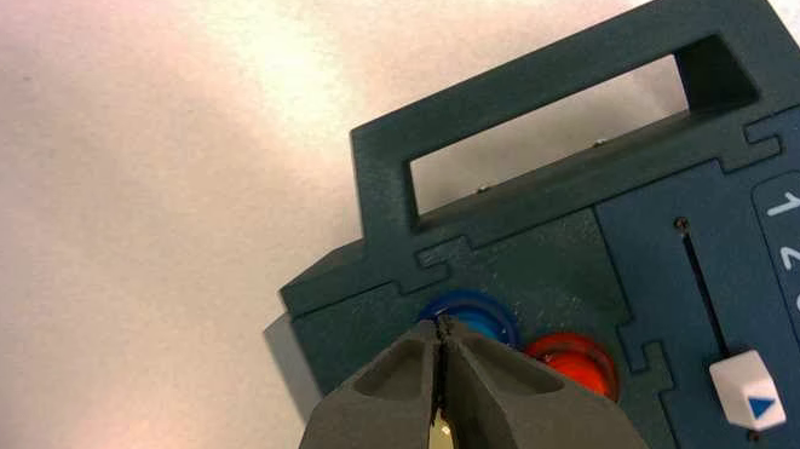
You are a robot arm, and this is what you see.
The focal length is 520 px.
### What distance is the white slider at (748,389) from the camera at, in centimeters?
Around 14.1 centimeters.

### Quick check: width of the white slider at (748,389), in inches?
Approximately 0.6 inches.

